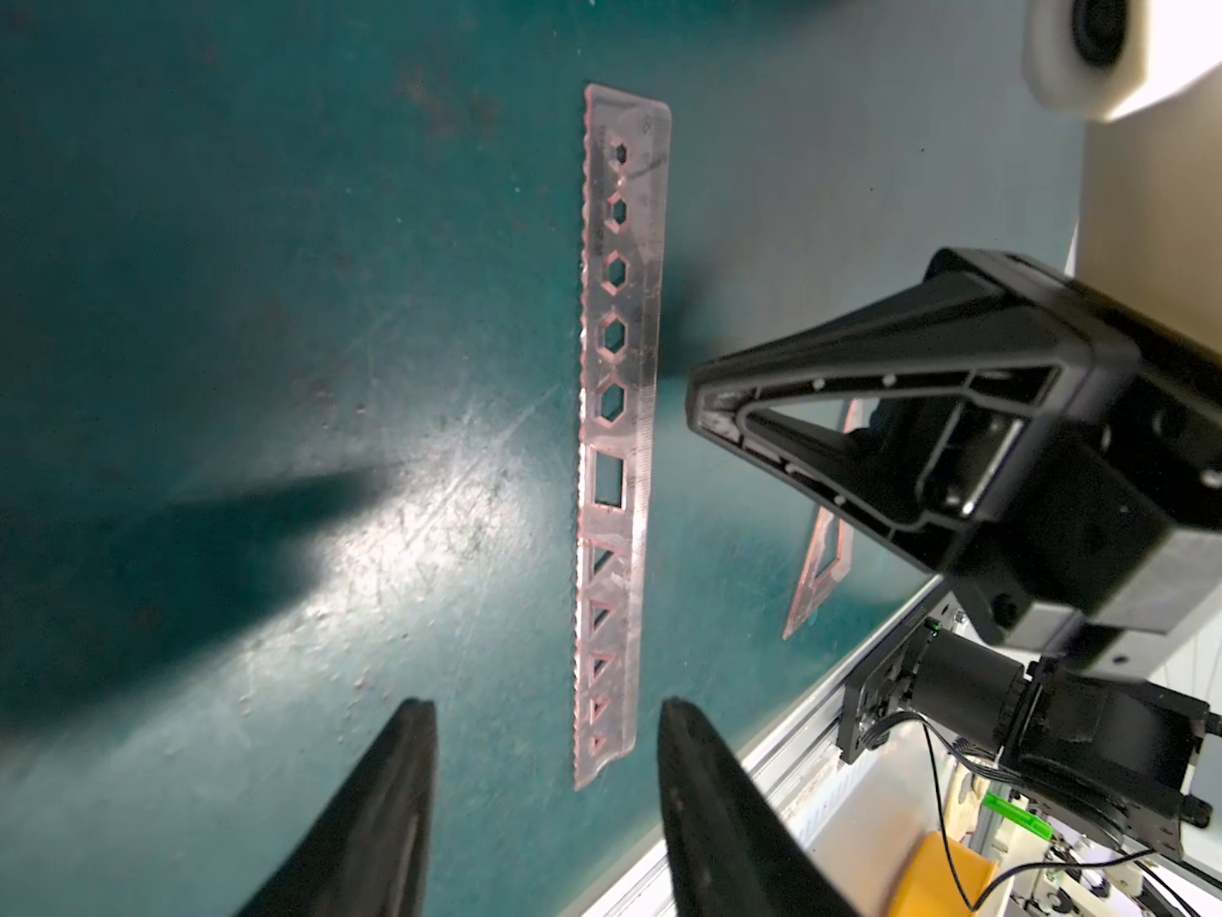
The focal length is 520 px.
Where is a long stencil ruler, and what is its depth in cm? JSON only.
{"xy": [628, 122], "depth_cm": 13.7}
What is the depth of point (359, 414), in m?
0.11
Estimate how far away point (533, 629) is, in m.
0.16
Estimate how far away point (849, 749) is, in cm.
35.1
